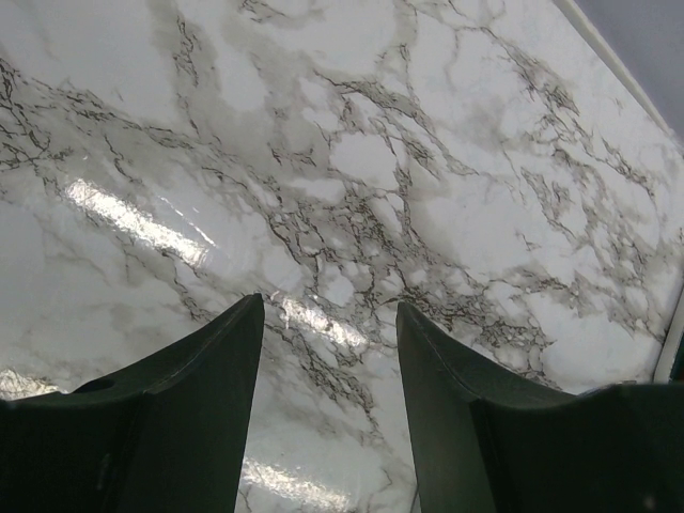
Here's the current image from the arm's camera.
**Question:** Using depth, how far is the spot at pixel (487, 340) from the spot at pixel (565, 473)?
A. 24.5 in
B. 45.4 in
C. 13.2 in
**Answer:** C

**Question:** Need to know if the spot at pixel (565, 473) is further from the camera than the spot at pixel (453, 480).
A. Yes
B. No
**Answer:** B

**Question:** Taking 36 in as the threshold, is the spot at pixel (641, 220) beyond it from the camera?
A. Yes
B. No
**Answer:** B

**Question:** Which one is more in the foreground, the spot at pixel (212, 435) or the spot at pixel (96, 97)?
A. the spot at pixel (96, 97)
B. the spot at pixel (212, 435)
**Answer:** B

**Question:** Compare the spot at pixel (487, 340) with the spot at pixel (605, 260): which one is closer to the camera?
A. the spot at pixel (605, 260)
B. the spot at pixel (487, 340)
**Answer:** B

**Question:** how far apart the spot at pixel (453, 480) and the spot at pixel (212, 435)
A. 2.1 in
B. 1.3 in
**Answer:** A

